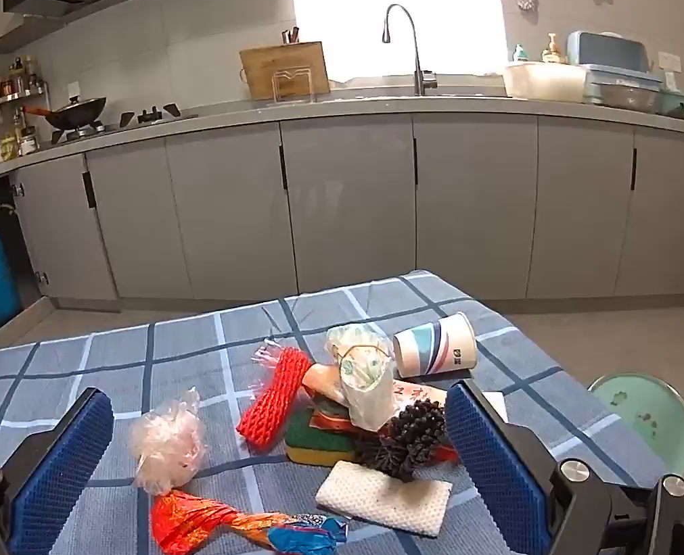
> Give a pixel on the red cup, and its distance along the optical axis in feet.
I can't answer that: there isn't a red cup in the photo.
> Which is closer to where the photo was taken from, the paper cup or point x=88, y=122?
The paper cup
